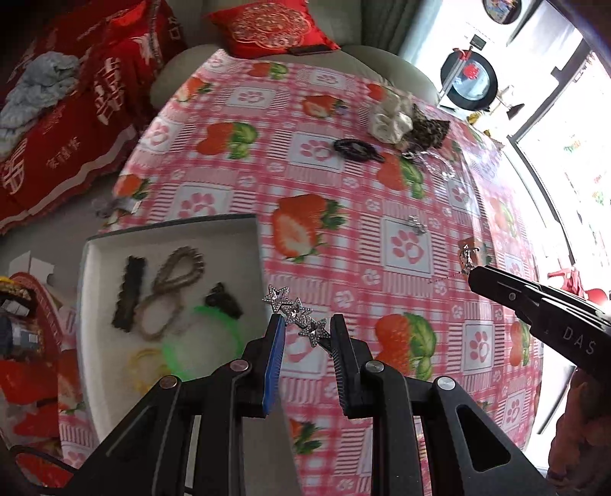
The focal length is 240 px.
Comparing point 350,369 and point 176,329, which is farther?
point 176,329

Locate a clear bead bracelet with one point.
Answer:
(438, 163)

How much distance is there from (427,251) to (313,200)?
157mm

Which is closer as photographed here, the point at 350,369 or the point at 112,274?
the point at 350,369

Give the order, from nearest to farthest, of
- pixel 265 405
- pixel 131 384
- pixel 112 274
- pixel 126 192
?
pixel 265 405 → pixel 131 384 → pixel 112 274 → pixel 126 192

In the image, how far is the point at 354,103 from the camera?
0.36m

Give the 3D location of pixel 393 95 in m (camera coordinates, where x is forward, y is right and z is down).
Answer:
(0.305, 0.144, -0.278)

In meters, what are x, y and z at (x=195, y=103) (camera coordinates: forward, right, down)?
(0.307, -0.195, -0.272)

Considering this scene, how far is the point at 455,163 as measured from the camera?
0.35 meters

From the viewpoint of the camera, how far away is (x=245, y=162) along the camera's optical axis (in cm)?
27.4

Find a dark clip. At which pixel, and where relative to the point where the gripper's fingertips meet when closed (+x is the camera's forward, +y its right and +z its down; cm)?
(129,292), offset (6.1, -18.4, -0.3)

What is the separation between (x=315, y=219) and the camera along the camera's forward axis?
0.857 feet

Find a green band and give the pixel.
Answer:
(206,343)

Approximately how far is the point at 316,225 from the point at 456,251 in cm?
20.3

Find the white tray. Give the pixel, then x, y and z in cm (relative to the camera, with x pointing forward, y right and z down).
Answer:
(172, 228), at (20.6, -13.6, -3.2)

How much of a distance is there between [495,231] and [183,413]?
1.520 ft

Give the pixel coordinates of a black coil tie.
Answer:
(353, 149)

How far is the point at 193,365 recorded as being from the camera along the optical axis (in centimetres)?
18.5

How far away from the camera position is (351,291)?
0.24 meters

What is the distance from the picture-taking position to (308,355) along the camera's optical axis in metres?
0.21

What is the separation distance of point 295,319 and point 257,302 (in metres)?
0.10

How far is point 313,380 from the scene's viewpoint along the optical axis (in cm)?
20.5

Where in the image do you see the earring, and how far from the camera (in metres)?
[467,257], 0.284 metres
